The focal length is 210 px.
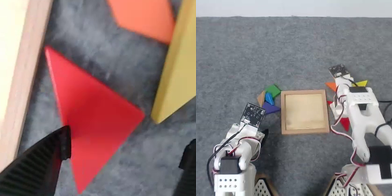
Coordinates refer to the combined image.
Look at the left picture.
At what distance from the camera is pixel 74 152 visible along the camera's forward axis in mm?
136

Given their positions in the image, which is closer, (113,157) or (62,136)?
(62,136)

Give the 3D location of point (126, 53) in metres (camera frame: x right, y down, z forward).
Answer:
(0.016, -0.026, 0.125)

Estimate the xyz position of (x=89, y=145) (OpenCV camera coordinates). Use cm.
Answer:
(-0.6, 3.0, 13.4)

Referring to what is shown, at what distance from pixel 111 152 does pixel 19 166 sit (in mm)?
64

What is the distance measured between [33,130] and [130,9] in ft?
0.304

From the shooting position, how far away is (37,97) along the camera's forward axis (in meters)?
0.129

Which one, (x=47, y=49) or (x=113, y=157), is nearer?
(x=47, y=49)

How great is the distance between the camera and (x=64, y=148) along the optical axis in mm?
113

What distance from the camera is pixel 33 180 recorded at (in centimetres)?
8.4

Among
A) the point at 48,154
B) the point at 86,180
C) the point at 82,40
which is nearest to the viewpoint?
the point at 48,154

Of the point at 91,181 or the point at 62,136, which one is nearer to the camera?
the point at 62,136

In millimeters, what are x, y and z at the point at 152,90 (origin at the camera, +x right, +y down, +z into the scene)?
(33, -5, 134)

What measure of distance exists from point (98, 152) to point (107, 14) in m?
0.083

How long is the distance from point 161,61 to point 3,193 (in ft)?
0.343

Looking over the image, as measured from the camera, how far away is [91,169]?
0.461 feet

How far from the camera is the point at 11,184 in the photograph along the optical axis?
80 millimetres

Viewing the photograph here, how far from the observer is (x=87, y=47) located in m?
0.122

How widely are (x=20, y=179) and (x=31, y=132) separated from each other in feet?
0.186

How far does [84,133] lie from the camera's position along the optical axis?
13.1 cm

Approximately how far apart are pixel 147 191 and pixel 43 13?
0.138 metres

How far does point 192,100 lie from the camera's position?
0.451 ft

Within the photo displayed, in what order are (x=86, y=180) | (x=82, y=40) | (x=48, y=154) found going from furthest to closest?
(x=86, y=180) > (x=82, y=40) > (x=48, y=154)
